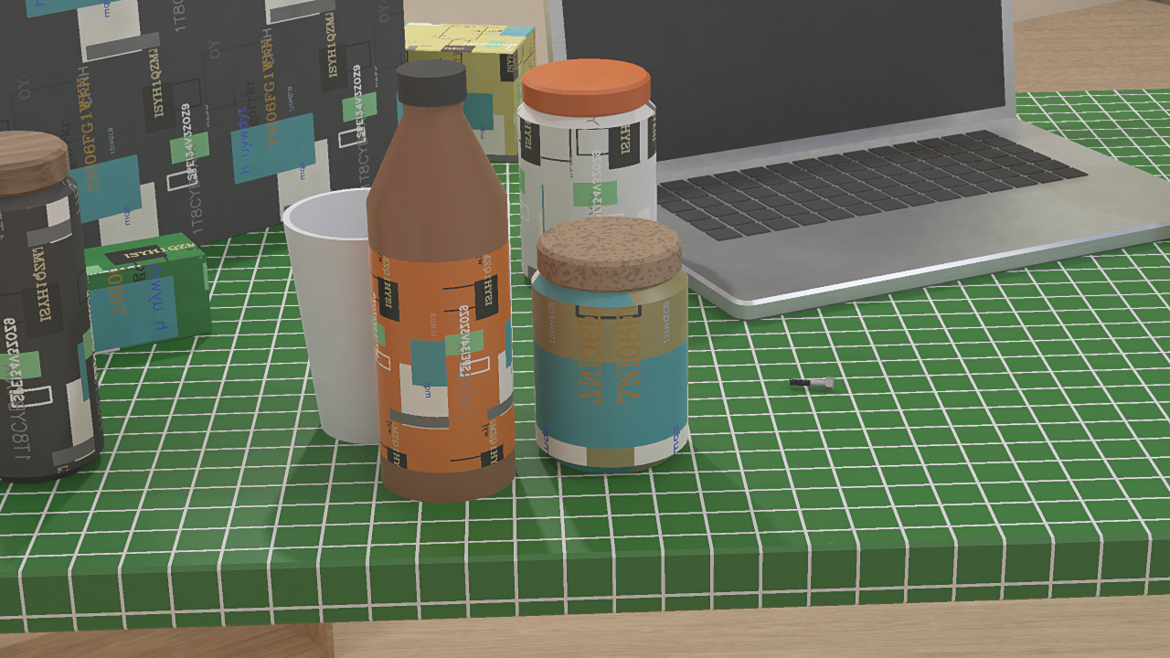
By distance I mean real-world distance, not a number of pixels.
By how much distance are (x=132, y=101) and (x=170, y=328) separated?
0.16 metres

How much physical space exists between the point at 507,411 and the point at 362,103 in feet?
1.41

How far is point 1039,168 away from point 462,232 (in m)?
0.56

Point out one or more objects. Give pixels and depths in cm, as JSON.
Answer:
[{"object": "laptop", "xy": [853, 147], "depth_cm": 145.1}, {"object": "bottle", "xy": [441, 299], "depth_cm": 96.1}]

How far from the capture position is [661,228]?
3.355ft

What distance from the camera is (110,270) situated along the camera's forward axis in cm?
115.7

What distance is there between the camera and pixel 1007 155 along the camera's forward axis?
1.43 metres

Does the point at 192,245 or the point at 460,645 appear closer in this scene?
the point at 192,245

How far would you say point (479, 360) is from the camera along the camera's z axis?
97.7cm

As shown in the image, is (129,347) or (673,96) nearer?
(129,347)

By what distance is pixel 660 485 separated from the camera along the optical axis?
3.313 feet

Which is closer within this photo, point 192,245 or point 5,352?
point 5,352

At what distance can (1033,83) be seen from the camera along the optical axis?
482.0cm

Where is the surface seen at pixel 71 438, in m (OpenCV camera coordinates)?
(-0.236, 0.050, 1.018)

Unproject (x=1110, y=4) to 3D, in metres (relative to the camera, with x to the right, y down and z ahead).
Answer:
(1.300, -0.804, 5.490)

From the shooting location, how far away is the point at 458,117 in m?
0.96

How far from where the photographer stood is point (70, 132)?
124.8 cm

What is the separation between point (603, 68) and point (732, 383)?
217 mm
